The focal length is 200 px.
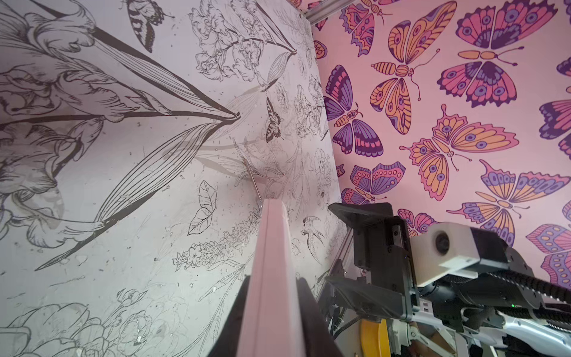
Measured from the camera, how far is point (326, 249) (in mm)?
599

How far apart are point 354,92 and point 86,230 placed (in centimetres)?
75.9

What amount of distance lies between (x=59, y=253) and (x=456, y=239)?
327mm

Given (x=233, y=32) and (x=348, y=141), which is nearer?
(x=233, y=32)

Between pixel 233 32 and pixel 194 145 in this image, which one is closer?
pixel 194 145

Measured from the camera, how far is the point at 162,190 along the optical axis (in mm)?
217

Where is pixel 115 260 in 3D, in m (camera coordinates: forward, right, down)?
(0.177, -0.154, 0.070)

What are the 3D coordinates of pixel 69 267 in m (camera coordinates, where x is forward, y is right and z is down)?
(0.151, -0.170, 0.065)

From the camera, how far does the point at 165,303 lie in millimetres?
210

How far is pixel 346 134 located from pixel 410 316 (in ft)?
2.05

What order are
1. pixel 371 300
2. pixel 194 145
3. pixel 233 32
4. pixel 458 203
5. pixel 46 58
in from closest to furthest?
pixel 46 58, pixel 371 300, pixel 194 145, pixel 233 32, pixel 458 203

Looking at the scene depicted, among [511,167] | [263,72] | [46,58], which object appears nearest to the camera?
[46,58]

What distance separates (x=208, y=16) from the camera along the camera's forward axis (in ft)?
0.97

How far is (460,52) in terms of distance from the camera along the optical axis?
56.8 cm

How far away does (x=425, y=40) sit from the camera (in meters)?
0.59

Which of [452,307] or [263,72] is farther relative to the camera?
[263,72]

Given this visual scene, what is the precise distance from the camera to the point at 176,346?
0.22 meters

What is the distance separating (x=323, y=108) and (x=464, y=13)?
40.8 centimetres

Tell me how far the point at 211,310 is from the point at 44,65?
0.28 meters

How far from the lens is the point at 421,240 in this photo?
0.766ft

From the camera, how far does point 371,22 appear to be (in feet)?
2.11

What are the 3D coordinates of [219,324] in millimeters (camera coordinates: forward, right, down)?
(265, -87, 178)

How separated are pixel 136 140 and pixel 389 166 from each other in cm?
73.2
